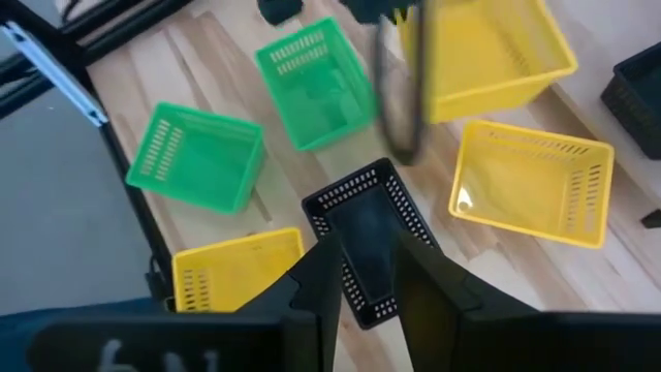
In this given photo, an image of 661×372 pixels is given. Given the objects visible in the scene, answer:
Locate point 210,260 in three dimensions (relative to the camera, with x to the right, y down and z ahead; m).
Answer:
(-0.159, 0.094, 0.421)

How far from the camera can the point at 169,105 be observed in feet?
1.434

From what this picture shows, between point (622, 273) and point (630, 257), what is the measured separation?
21mm

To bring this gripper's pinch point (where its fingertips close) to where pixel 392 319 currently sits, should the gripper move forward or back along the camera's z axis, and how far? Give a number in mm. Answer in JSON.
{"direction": "forward", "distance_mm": 289}

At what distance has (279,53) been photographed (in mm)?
450

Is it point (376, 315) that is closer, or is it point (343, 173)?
point (376, 315)

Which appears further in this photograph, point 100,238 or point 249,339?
point 100,238

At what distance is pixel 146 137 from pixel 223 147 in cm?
9.8

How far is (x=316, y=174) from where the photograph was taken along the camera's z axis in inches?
17.70

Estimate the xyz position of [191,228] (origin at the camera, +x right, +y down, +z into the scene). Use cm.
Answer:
(-19.9, 5.8, 45.9)

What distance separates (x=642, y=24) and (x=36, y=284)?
1.828m

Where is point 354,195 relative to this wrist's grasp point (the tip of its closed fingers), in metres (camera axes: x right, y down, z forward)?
(0.014, -0.007, 0.321)

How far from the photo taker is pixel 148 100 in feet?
1.675

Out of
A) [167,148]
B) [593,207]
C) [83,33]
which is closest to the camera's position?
[593,207]

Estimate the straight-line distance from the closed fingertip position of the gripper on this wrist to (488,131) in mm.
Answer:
331

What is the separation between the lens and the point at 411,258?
0.287ft

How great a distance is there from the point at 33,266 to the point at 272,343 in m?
1.727

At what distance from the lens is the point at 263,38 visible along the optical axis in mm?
504

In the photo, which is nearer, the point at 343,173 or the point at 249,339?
the point at 249,339

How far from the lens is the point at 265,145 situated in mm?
468

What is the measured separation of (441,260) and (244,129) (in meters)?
0.384

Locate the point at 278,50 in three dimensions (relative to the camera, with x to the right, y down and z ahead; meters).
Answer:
(-0.076, -0.183, 0.446)

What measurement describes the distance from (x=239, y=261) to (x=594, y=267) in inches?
16.88

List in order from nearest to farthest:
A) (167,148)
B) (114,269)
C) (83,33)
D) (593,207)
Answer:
(593,207), (167,148), (83,33), (114,269)

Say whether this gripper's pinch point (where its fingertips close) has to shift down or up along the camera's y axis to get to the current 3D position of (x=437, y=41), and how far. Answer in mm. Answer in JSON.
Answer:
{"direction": "up", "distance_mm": 182}

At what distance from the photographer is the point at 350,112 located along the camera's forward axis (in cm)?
45.9

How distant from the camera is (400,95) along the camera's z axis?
17.89 inches
